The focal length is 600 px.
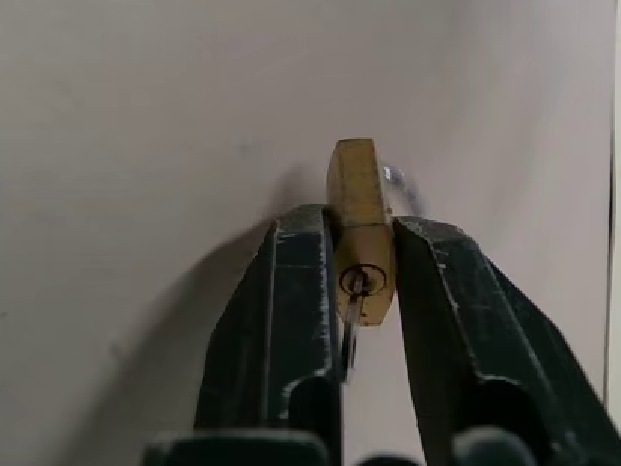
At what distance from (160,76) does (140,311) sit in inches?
1.47

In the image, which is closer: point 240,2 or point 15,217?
point 15,217

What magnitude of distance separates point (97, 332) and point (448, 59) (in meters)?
0.133

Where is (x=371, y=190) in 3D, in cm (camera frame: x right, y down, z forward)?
(1.1, -0.7, 10.1)

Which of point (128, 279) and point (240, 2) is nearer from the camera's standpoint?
point (128, 279)

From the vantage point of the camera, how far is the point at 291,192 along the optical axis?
0.388 ft

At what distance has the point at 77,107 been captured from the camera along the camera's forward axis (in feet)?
0.275

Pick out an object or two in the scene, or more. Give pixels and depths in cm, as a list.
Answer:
- padlock (359, 237): 9.7 cm

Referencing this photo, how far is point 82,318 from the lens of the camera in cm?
8.4

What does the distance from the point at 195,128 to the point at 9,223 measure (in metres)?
0.035

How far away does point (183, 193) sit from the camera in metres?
0.098

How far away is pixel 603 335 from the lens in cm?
28.7

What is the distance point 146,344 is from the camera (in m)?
0.091

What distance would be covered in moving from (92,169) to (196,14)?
35 millimetres

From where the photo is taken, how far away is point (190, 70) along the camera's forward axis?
3.93 inches

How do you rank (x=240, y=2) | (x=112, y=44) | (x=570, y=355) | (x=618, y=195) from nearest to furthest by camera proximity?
(x=570, y=355) → (x=112, y=44) → (x=240, y=2) → (x=618, y=195)

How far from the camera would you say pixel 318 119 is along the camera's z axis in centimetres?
12.5

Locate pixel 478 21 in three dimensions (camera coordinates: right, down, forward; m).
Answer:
(0.057, -0.072, 0.196)
